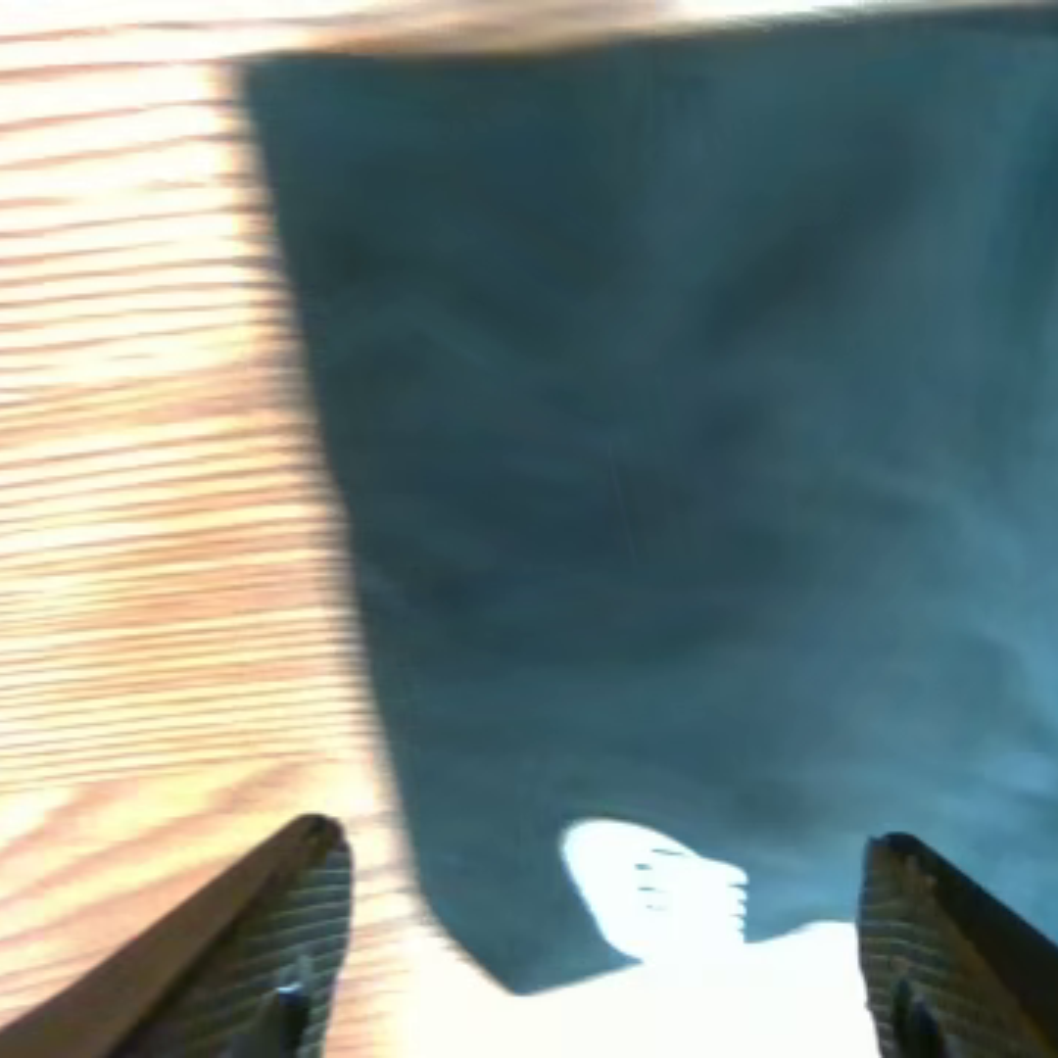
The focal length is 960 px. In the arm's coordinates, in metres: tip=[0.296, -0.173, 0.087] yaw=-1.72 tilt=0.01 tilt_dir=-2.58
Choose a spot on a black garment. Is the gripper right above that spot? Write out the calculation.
Black garment: pixel (821, 586)
Going straight down, the gripper lands at: (605, 483)
Offset right in the picture ≈ 0.043 m
Offset up in the picture ≈ -0.023 m
Picture right, in the arm's axes = (cos(yaw), sin(yaw)) = (cos(-1.72), sin(-1.72)) = (-0.149, -0.989)
Picture up, in the arm's axes = (-sin(yaw), cos(yaw)) = (0.989, -0.149)
Move = offset right × picture right + offset up × picture up = 0.043 × (-0.149, -0.989) + (-0.023) × (0.989, -0.149) = (-0.029, -0.039) m
Target = tip + move = (0.296, -0.173) + (-0.029, -0.039) = (0.267, -0.212) m
Length of the move = √((-0.029)² + (-0.039)²) = 0.049 m
Lined up (within 0.02 m)? 0.049 ≥ 0.02, so no
